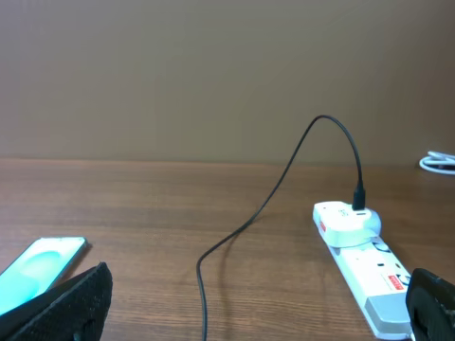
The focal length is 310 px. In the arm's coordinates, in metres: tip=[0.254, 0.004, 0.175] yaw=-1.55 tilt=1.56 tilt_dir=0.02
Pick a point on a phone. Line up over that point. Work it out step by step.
Phone: at (40, 265)
Where the gripper would land: below the image
Offset right in the image ~ -0.253 m
Offset up in the image ~ 0.200 m
Image right, in the arm's axes = (cos(yaw), sin(yaw)) = (cos(-1.55), sin(-1.55)) = (0.021, -1.000)
Image up, in the arm's axes = (-sin(yaw), cos(yaw)) = (1.000, 0.021)
Move = offset right * image right + offset up * image up = -0.253 * (0.021, -1.000) + 0.200 * (1.000, 0.021) = (0.195, 0.257) m
Goal = tip + move = (0.254, 0.004) + (0.195, 0.257) = (0.449, 0.261) m
Distance to move = sqrt(0.195**2 + 0.257**2) = 0.323 m
Lined up before the move (within 0.02 m)? 0.323 >= 0.02, so no
